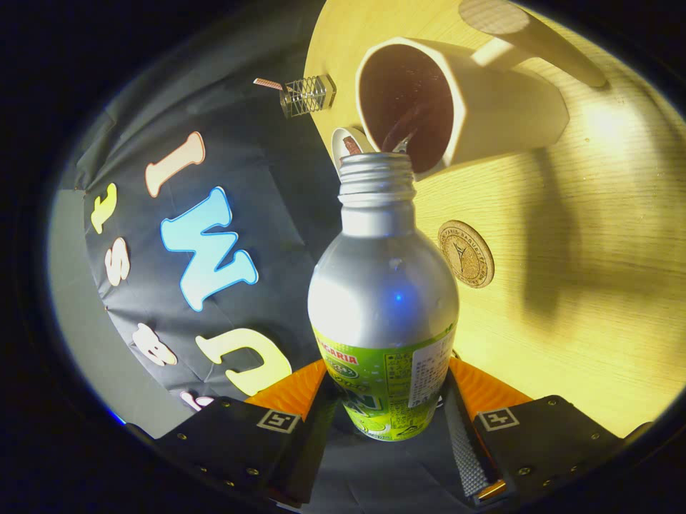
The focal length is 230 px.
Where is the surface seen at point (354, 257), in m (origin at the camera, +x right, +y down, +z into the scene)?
(0.004, 0.000, 0.080)

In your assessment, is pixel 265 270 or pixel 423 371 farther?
pixel 265 270

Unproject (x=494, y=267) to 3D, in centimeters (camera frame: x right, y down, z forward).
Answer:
(15.4, 1.1, 20.4)

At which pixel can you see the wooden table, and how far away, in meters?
[569, 285], 0.120 meters

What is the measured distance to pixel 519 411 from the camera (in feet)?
0.161

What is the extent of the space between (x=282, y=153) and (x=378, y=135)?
25.13 inches

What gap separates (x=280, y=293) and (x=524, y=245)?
624 millimetres

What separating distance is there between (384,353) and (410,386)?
0.031 metres

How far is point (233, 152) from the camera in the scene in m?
0.615

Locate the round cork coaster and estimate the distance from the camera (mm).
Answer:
(466,253), 237 mm

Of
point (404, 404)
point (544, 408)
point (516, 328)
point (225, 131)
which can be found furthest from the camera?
point (225, 131)

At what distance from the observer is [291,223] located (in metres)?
0.654

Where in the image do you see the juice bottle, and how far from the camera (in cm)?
[383, 300], 7.3 cm

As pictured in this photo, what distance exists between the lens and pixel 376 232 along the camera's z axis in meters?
0.080

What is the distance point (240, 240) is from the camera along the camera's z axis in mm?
640

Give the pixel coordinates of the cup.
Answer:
(469, 107)

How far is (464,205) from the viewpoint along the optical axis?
0.203 m

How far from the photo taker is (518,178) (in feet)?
0.421

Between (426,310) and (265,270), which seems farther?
(265,270)

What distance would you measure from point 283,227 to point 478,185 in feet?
1.838

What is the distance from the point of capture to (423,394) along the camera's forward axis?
0.090 m
